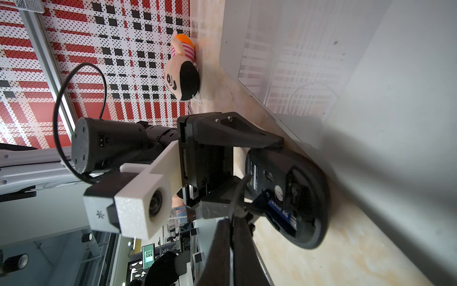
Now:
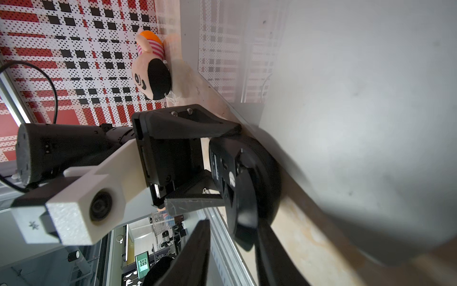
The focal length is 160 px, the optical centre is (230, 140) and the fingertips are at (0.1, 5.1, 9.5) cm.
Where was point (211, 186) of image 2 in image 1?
[246, 195]
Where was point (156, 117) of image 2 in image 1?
[203, 124]
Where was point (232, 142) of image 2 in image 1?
[278, 156]
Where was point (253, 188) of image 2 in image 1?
[306, 206]
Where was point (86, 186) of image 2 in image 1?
[146, 184]
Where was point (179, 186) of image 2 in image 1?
[211, 189]
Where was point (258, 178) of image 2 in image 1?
[313, 197]
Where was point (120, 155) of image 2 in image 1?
[166, 155]
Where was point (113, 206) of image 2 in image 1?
[162, 204]
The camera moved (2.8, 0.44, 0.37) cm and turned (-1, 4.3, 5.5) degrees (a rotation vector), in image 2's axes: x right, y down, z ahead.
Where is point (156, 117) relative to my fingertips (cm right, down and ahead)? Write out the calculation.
In image 1: (203, 124)
Lens distortion: small
Without the rotation = (203, 124) rotated by (1, -4.3, -5.5) degrees = (189, 124)
Shift in x = 189 - 156 = 33 px
Pixels from centre = 189 - 230 = -41 px
Depth = (focal length * move right - pixels from centre * move ahead) / shift = (160 * 2.8 - (-41) * 0.37) / 33 = (448 - (-15.17)) / 33 = 463.17 / 33 = 14.0 cm
Right of the camera = (x - centre x) * depth / focal length = (156 - 230) * 14.0 / 160 = -6.5 cm
Down from the camera = (y - centre y) * depth / focal length = (117 - 140) * 14.0 / 160 = -2.0 cm
Offset = (right, down, depth) - fingertips = (-6.5, -2.0, 14.0) - (0.1, 5.1, 9.5) = (-6.6, -7.1, 4.5) cm
If I closed now, would that point be between the fingertips? no
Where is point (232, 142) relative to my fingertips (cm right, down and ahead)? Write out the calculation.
In image 1: (278, 156)
Lens distortion: small
Without the rotation = (278, 156) rotated by (1, -4.3, -5.5) degrees = (266, 149)
Shift in x = 266 - 232 = 34 px
Pixels from centre = 266 - 230 = 36 px
Depth = (focal length * move right - pixels from centre * move ahead) / shift = (160 * 2.8 - 36 * 0.37) / 34 = (448 - 13.32) / 34 = 434.68 / 34 = 12.8 cm
Right of the camera = (x - centre x) * depth / focal length = (232 - 230) * 12.8 / 160 = 0.2 cm
Down from the camera = (y - centre y) * depth / focal length = (142 - 140) * 12.8 / 160 = 0.2 cm
Offset = (right, down, depth) - fingertips = (0.2, 0.2, 12.8) - (0.1, 5.1, 9.5) = (0.1, -4.9, 3.3) cm
If I closed now, would that point be between the fingertips? no
